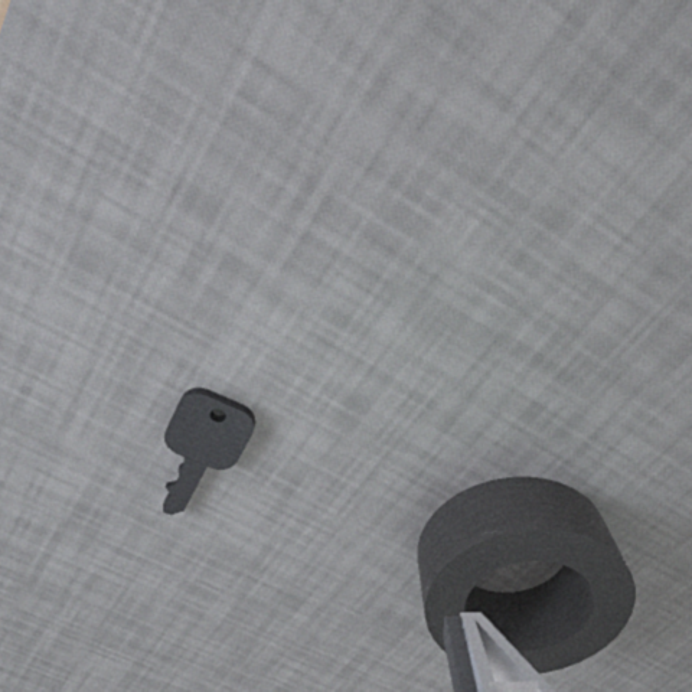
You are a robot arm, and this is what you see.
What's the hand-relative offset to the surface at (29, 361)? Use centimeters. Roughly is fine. 4 to the left / 0 up / 7 forward
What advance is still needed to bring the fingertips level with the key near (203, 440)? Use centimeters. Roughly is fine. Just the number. 7
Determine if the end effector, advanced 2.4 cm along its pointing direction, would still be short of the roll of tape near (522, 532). yes
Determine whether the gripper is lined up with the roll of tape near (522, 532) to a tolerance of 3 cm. no
